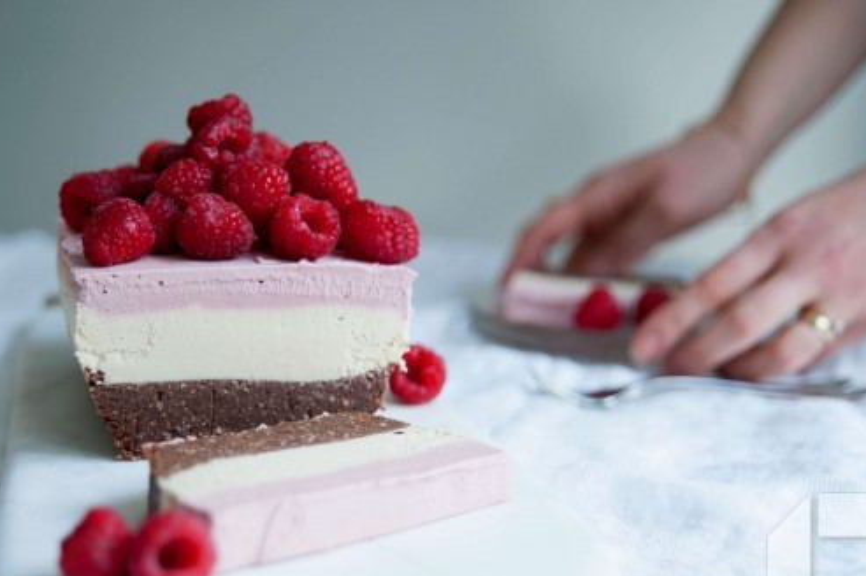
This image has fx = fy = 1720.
<question>Say the depth of the pile of raspberries.</question>
<answer>52.1 cm</answer>
<question>Where along the depth axis is the raspberry at (171, 557), counting from the camera?</question>
<answer>41.0 cm</answer>
<question>How far does the camera sit from the layered cake at (230, 281)?</question>
<answer>51.3 cm</answer>
<question>What's the as-the-crow-flies distance from the spot at pixel (710, 325) to the raspberry at (171, 557)?</question>
<answer>27.4 cm</answer>
<question>quick check: the fork or the spot at pixel (784, 525) closer to cam?</question>
<answer>the spot at pixel (784, 525)</answer>
